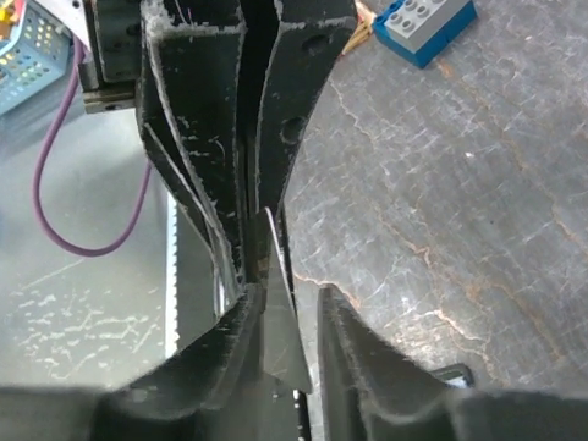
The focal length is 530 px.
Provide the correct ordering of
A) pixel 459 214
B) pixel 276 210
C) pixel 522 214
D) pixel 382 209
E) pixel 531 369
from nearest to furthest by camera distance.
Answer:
pixel 276 210, pixel 531 369, pixel 522 214, pixel 459 214, pixel 382 209

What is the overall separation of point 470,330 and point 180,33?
0.29 meters

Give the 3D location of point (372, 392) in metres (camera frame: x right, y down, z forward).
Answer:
(0.011, 0.025, 0.075)

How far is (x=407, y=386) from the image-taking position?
78 millimetres

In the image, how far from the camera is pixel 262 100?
0.481 ft

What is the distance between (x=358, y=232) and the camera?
0.42 metres

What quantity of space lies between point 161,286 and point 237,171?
1.196ft

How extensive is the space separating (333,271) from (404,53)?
7.83 inches

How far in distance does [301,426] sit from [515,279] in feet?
0.60

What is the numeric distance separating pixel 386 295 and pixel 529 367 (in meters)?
0.11

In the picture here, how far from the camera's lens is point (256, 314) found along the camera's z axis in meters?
0.14

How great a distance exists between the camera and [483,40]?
1.421 feet

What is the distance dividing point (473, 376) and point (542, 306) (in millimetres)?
62

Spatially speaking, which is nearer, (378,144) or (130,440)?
(130,440)

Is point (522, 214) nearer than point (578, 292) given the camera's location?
No

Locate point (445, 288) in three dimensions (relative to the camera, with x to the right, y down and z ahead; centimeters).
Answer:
(10.6, 4.8, 36.6)

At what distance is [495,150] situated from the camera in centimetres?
38.9

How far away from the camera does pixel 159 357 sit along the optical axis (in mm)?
468

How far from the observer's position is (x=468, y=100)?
41.8 centimetres

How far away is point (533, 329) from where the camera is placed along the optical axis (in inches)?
12.90

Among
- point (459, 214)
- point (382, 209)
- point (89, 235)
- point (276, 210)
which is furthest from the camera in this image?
point (89, 235)

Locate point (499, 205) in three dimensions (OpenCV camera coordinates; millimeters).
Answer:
(145, -10, 371)

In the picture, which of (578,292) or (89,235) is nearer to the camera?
(578,292)
